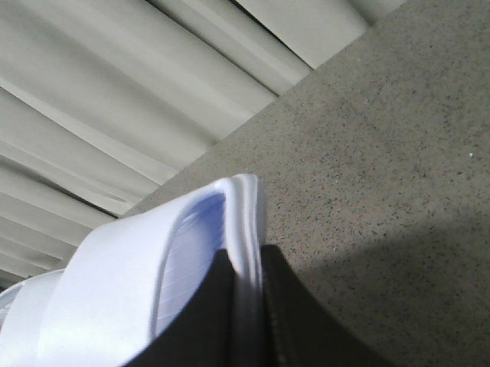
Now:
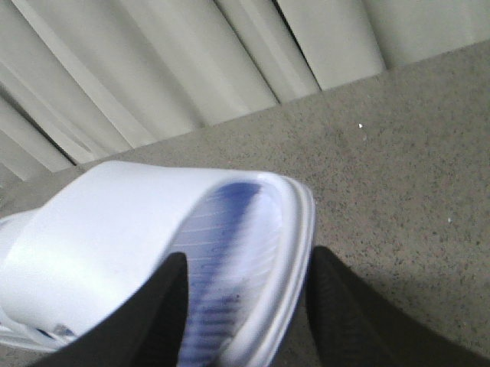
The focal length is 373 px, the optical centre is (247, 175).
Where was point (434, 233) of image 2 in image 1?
[459, 173]
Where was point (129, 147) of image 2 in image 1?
[157, 186]
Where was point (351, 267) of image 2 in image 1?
[385, 234]
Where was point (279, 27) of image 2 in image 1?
[250, 25]
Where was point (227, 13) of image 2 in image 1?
[199, 30]
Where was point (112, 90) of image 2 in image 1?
[123, 139]
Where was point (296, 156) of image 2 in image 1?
[306, 142]
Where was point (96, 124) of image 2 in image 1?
[121, 175]
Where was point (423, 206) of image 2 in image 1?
[440, 149]
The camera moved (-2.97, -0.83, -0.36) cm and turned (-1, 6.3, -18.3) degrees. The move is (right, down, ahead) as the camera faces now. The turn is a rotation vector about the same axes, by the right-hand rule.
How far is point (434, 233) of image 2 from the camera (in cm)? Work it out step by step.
Match in image 1: (459, 173)
Lens distortion: small
Corrected for the turn = (459, 173) rotated by (1, -6.3, 18.3) degrees = (400, 224)
Disparity in x = 400 - 434 = -34 px
Pixels from centre = 400 - 247 = 153 px
Depth = (focal length · move right - pixels from centre · move ahead) / disparity = (373 · (-2.97) - 153 · (-0.36)) / (-34) = (-1107.81 - (-55.08)) / (-34) = -1052.73 / (-34) = 31.0 cm
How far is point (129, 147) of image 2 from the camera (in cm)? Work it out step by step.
Match in image 1: (157, 186)
Lens distortion: small
Corrected for the turn = (157, 186) rotated by (1, -6.3, 18.3) degrees = (115, 143)
Disparity in x = 115 - 129 = -14 px
Pixels from centre = 115 - 247 = -132 px
Depth = (focal length · move right - pixels from centre · move ahead) / disparity = (373 · (-2.97) - (-132) · (-0.36)) / (-14) = (-1107.81 - 47.52) / (-14) = -1155.33 / (-14) = 82.5 cm
